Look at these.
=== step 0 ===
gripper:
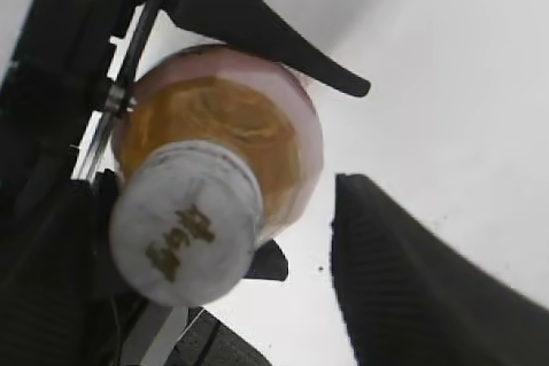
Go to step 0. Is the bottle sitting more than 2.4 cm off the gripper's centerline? Nope.
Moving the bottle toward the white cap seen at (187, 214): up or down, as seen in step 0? Down.
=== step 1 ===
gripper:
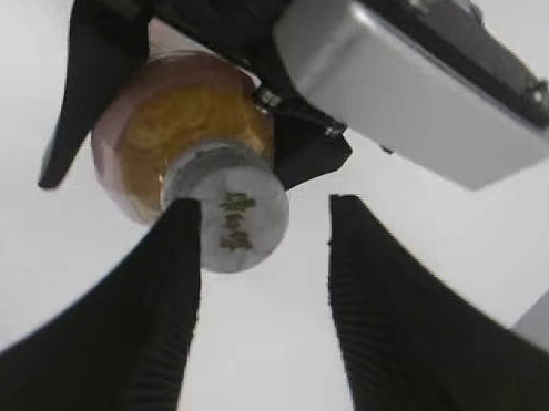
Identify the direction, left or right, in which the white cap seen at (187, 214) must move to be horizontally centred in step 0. Right.
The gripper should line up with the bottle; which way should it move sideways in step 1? Left.
